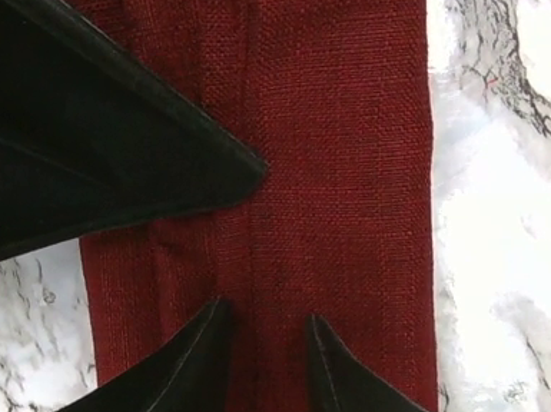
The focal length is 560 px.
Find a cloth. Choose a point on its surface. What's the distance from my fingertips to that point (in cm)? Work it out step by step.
Where the fingertips would meet: at (261, 327), depth ≈ 14.9 cm
Cloth: at (279, 15), depth ≈ 13.6 cm
Ahead = object depth − fingertip depth = 13.6 − 14.9 = -1.3 cm
Right of the fingertips ≈ 0.5 cm
Down from the fingertips ≈ -7.8 cm
Straight-line distance = √(ahead² + right² + down²) = √((-1.3)² + 0.5² + (-7.8)²) = 7.9 cm
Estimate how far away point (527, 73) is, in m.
0.150
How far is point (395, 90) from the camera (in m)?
0.140
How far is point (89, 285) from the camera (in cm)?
15.5
